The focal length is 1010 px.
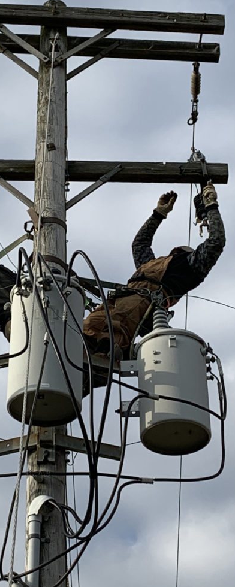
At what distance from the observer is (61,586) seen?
16.9ft

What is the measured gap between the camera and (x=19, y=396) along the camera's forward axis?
524 cm

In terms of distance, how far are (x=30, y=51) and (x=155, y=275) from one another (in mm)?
1955

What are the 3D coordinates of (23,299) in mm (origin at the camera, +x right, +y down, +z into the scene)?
(-511, 34, 5504)

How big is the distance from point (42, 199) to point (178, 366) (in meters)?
1.40

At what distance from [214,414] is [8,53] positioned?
3787 millimetres

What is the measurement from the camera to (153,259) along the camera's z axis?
8.34m

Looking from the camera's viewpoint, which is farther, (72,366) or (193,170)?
(193,170)

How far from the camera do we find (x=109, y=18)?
7988 mm

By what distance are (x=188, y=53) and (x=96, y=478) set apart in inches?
179

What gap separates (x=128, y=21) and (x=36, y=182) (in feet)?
6.44

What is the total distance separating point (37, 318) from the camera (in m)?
5.37

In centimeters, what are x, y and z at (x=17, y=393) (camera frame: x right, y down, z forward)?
(-52, 52, 522)

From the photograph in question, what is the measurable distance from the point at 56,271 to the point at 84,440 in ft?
3.42

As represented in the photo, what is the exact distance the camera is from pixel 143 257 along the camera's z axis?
836cm

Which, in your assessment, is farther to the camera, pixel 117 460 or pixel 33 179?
pixel 33 179

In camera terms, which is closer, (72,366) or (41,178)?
(72,366)

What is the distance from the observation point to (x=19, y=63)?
7748mm

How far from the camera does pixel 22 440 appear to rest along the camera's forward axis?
189 inches

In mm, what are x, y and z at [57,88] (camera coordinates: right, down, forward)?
(-435, -1494, 7380)

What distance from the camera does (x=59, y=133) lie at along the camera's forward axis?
709 cm
